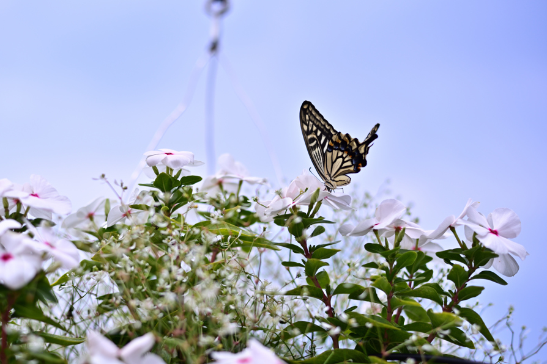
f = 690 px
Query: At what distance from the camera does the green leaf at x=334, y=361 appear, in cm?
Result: 41.5 cm
